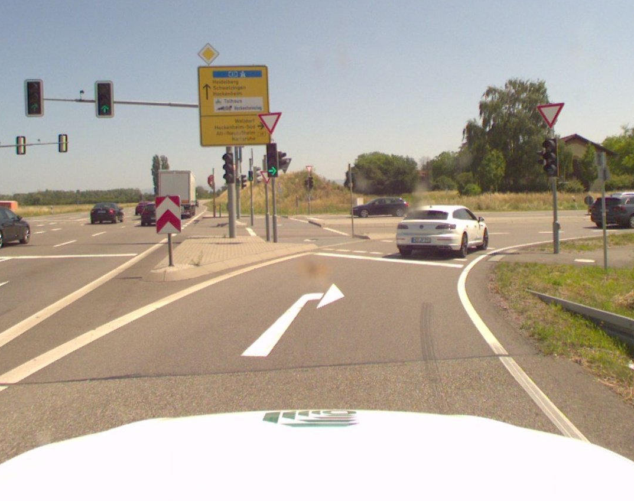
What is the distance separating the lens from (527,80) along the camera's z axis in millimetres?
74995

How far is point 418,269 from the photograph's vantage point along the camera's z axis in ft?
42.1

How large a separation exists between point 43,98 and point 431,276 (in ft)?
52.5

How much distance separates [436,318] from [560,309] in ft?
5.35

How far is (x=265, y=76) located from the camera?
21171 millimetres

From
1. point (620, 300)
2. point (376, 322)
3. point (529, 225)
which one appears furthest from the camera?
point (529, 225)

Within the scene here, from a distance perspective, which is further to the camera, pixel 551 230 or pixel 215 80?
pixel 551 230

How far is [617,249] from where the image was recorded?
20.4 m

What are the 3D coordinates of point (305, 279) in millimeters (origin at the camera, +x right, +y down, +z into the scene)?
(-220, 527, 11304)

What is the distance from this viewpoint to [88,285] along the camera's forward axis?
1056 cm

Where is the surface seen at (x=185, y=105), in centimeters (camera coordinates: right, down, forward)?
(-499, -543, 2113)

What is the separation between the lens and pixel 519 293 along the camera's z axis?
902 cm

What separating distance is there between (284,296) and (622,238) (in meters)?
19.0

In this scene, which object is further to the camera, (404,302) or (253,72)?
(253,72)

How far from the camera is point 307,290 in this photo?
9702 millimetres

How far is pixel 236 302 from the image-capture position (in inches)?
343

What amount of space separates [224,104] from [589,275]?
14030 mm

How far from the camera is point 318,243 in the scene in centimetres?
2041

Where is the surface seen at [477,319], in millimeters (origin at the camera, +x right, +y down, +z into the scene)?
(1986, 824, 7307)

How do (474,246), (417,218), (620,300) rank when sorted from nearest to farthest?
(620,300), (417,218), (474,246)

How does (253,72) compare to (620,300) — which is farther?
(253,72)

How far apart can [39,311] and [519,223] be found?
96.8 ft

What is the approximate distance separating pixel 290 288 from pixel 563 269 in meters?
6.76
